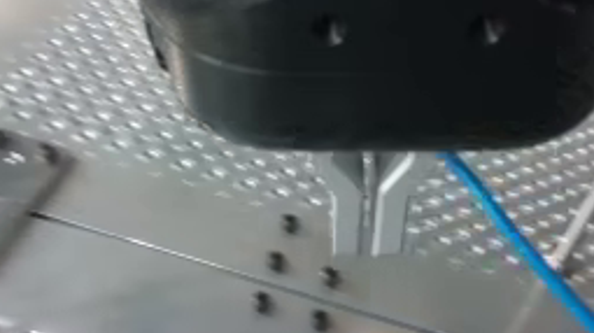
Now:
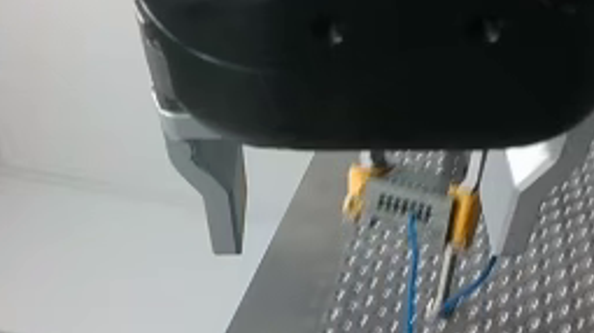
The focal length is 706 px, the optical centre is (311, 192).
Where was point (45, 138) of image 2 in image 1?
out of view
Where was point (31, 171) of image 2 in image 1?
out of view
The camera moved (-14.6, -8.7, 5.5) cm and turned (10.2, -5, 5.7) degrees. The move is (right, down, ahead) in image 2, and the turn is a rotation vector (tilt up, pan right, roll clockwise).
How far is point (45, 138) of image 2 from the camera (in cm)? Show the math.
Same point in image 1: out of view, so can't triangulate
Depth by eye ≈ 176.3 cm
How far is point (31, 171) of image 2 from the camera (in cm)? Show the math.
Same point in image 1: out of view, so can't triangulate
Depth by eye ≈ 183.4 cm
